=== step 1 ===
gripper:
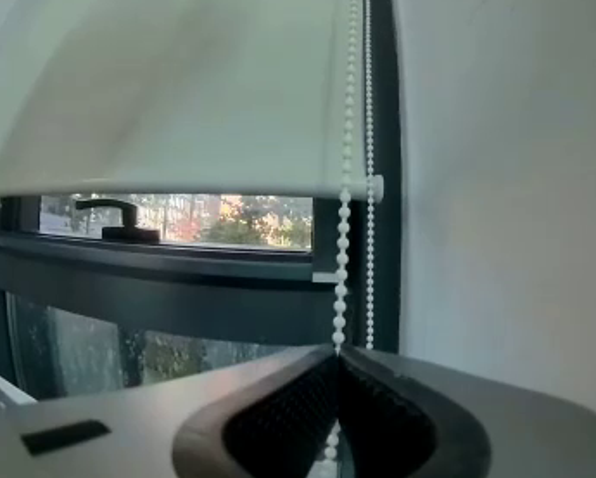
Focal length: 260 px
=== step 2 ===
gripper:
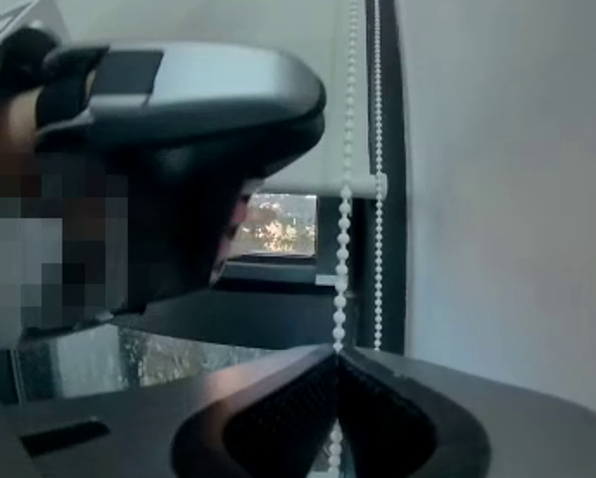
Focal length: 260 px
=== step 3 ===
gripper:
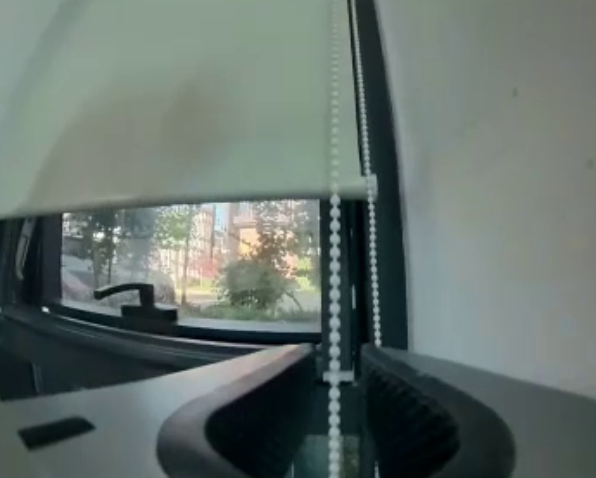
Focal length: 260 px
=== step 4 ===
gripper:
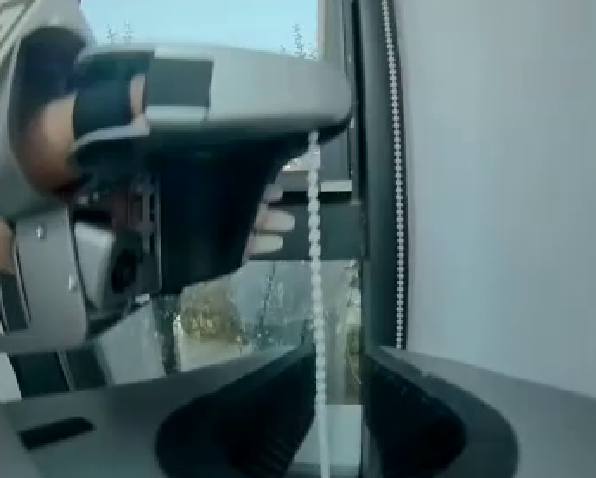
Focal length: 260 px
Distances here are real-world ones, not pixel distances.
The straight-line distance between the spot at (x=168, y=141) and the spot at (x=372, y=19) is 0.23 metres.
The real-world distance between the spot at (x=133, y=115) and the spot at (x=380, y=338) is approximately 0.24 metres.
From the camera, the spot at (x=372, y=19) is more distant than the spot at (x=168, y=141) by 0.10 metres.
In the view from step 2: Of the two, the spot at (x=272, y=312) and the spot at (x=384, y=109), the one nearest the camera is the spot at (x=384, y=109).
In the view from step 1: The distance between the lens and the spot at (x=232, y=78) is 0.21 metres.
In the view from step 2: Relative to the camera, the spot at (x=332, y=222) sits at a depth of 0.25 metres.
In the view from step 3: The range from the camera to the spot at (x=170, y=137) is 0.26 metres.
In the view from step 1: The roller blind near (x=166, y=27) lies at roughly 0.22 metres from the camera.
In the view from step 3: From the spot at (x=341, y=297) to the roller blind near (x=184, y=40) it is 0.37 metres.
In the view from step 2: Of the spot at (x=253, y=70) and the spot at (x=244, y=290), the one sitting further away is the spot at (x=244, y=290).
